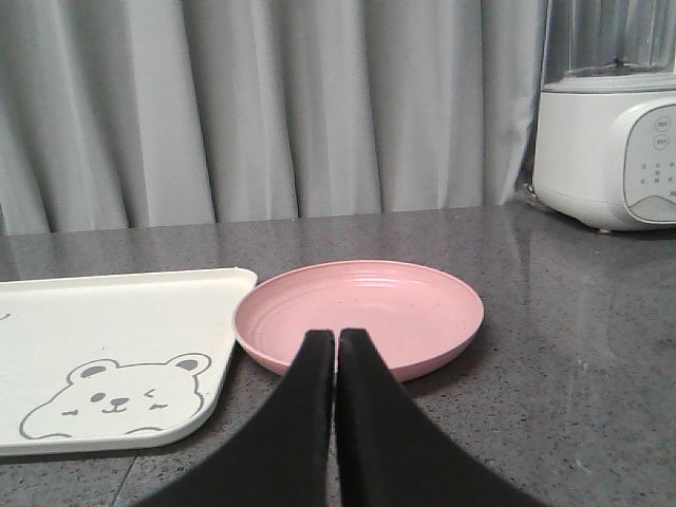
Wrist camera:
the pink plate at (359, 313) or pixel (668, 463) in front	pixel (668, 463)
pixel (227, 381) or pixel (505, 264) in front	pixel (227, 381)
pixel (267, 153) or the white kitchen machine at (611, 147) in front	the white kitchen machine at (611, 147)
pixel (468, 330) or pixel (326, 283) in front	pixel (468, 330)
